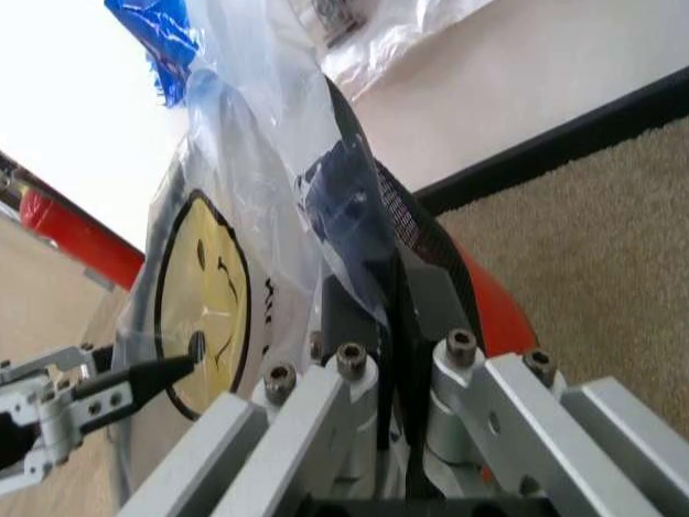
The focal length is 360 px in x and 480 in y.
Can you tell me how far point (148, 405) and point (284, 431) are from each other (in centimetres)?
20.3

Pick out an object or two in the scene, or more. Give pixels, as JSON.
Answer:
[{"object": "bin", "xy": [431, 250]}]

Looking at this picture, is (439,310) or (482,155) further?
(482,155)

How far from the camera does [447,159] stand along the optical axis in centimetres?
50.1

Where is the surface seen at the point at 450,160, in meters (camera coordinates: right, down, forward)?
(0.148, -0.103, 0.502)

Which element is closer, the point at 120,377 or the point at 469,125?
the point at 120,377

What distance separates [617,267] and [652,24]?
18.2 cm

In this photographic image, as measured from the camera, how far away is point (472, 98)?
0.433 metres

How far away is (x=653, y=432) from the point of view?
0.065 m

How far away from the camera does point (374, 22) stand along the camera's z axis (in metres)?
0.364

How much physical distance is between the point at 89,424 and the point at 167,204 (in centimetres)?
10.5

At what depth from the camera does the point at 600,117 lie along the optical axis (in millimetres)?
419

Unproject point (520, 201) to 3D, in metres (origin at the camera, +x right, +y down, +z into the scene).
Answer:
(0.242, -0.059, 0.493)

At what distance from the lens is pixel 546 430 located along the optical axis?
6.4cm

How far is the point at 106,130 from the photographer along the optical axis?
1.904 ft

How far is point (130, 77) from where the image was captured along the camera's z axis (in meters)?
0.499

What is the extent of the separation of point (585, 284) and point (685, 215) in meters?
0.102

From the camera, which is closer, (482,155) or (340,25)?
(340,25)
